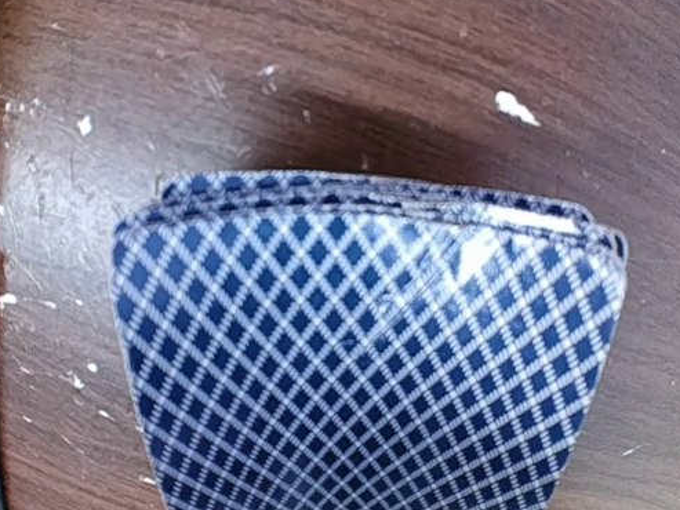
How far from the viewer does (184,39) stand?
0.070m

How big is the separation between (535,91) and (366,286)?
0.157 ft

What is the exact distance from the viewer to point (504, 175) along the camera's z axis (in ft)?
0.253

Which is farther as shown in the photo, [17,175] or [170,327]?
[17,175]

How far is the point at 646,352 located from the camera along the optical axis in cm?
9.0

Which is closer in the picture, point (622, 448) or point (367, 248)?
point (367, 248)

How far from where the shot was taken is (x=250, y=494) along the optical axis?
62 millimetres

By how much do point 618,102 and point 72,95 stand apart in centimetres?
10.0

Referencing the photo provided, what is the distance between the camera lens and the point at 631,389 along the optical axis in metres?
0.094

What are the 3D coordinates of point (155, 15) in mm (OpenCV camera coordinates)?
(-32, -40, 68)

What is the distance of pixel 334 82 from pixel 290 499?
0.065 m

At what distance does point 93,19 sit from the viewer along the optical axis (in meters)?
0.068

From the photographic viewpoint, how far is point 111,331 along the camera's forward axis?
89 millimetres

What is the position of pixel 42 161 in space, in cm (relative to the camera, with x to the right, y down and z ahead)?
(-5.8, -1.8, 7.7)

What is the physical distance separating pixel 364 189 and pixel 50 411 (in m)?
0.099

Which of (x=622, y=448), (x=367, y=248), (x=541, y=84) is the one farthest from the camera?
(x=622, y=448)

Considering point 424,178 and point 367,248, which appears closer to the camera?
point 367,248

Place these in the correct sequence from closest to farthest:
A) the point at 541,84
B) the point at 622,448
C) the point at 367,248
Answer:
the point at 367,248, the point at 541,84, the point at 622,448

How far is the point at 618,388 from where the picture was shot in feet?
0.307

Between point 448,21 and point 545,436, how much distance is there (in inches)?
2.56

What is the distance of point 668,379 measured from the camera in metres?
0.093

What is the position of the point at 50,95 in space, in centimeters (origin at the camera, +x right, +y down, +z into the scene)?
(-5.4, -2.9, 7.2)
